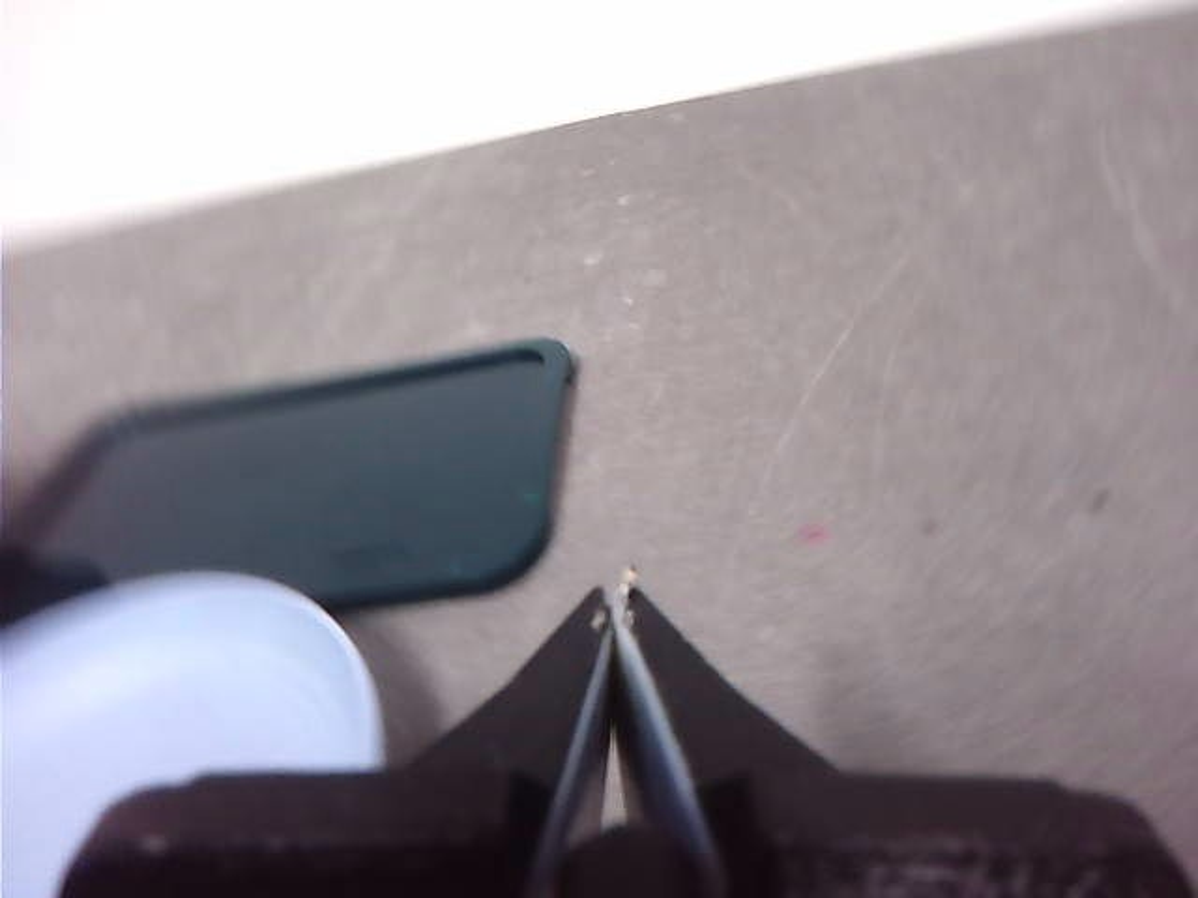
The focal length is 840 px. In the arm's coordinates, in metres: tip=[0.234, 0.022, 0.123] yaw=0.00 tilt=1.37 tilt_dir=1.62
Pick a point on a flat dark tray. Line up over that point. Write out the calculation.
Flat dark tray: pixel (317, 476)
Where the gripper would land: below the picture
Error right in the picture ≈ -0.153 m
Error up in the picture ≈ 0.211 m
Picture right, in the arm's axes = (cos(yaw), sin(yaw)) = (cos(0.00), sin(0.00)) = (1.000, 0.000)
Picture up, in the arm's axes = (-sin(yaw), cos(yaw)) = (0.000, 1.000)
Move = error right × picture right + error up × picture up = -0.153 × (1.000, 0.000) + 0.211 × (0.000, 1.000) = (-0.153, 0.211) m
Goal = tip + move = (0.234, 0.022) + (-0.153, 0.211) = (0.081, 0.233) m
Length of the move = √((-0.153)² + 0.211²) = 0.261 m
Lined up before moving (within 0.02 m)? 0.261 ≥ 0.02, so no
